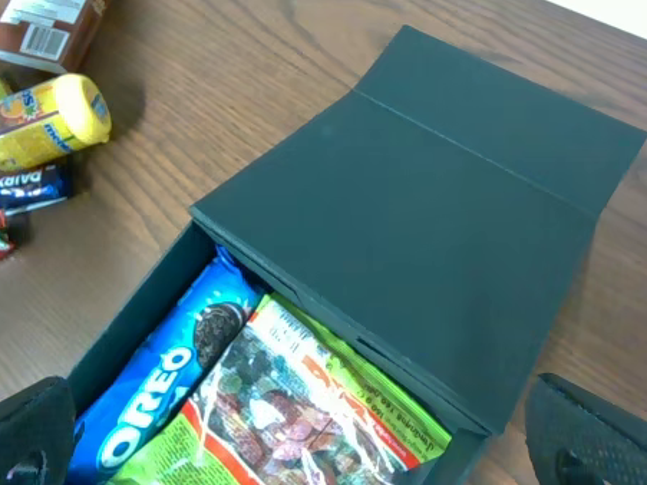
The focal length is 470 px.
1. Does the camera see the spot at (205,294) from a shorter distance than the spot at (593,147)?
Yep
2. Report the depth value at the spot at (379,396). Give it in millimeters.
Maybe 282 millimeters.
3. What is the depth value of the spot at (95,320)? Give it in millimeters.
About 339 millimeters from the camera.
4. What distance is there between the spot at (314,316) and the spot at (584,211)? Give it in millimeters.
200 millimeters
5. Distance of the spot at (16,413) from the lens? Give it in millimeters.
76 millimeters from the camera.
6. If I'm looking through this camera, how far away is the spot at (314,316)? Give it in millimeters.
281 millimeters.
